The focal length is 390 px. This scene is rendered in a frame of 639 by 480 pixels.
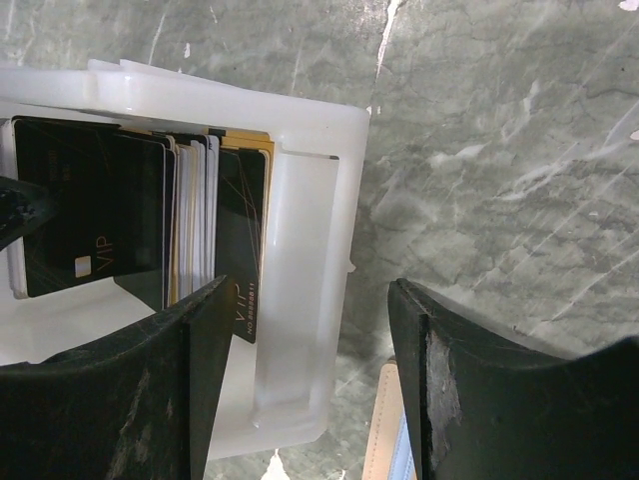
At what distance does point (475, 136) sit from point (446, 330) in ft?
0.24

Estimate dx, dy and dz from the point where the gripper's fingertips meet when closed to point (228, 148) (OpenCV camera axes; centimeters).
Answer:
(-4.0, -5.6, 2.3)

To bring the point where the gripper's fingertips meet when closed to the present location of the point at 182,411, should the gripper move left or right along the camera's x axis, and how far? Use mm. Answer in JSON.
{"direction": "left", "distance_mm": 33}

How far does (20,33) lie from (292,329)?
0.933 feet

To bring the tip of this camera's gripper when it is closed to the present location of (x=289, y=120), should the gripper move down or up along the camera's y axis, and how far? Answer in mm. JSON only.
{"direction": "up", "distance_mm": 50}

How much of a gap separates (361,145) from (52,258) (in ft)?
0.57

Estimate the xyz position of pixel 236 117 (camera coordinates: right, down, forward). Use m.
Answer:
(-0.025, -0.032, 0.106)

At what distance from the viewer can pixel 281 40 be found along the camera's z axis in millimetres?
163

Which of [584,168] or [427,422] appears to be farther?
[584,168]

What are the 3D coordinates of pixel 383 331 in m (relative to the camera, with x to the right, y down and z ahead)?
(0.023, 0.038, 0.160)

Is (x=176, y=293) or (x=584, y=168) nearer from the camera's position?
(x=584, y=168)

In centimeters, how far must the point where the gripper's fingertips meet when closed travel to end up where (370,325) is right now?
3.2

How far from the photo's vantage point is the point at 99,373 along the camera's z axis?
0.06 metres

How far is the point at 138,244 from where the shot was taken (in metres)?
0.21

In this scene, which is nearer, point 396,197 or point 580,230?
point 580,230

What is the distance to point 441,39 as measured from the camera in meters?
0.13

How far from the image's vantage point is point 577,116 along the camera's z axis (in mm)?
117

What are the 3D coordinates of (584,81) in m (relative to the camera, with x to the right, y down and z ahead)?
(0.076, -0.046, 0.115)

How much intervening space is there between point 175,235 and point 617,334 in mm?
179

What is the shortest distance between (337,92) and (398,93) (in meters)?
0.03

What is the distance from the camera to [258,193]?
0.16 m

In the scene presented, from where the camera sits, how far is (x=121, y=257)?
8.66 inches

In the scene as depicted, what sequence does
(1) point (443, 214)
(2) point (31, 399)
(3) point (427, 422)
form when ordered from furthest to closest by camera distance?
1. (1) point (443, 214)
2. (3) point (427, 422)
3. (2) point (31, 399)

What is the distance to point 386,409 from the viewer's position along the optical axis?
0.536 ft

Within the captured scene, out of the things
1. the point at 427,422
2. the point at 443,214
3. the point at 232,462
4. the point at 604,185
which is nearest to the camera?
the point at 427,422

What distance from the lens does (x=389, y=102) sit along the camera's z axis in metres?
0.14
